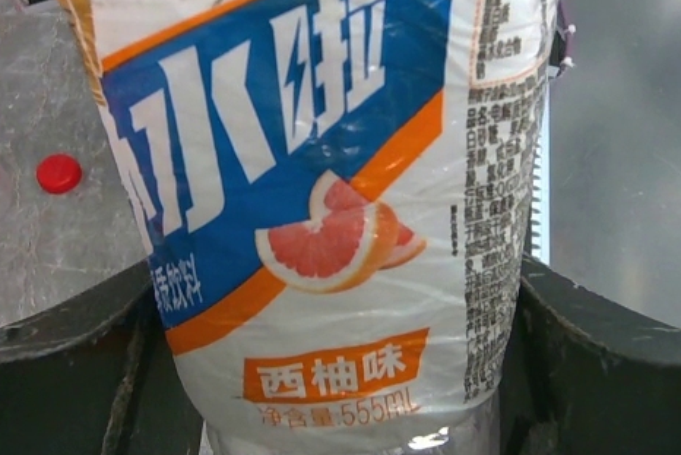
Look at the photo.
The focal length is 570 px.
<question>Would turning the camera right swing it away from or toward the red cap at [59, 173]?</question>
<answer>Away from.</answer>
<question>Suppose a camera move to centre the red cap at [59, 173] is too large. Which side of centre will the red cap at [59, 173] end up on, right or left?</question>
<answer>Right.</answer>
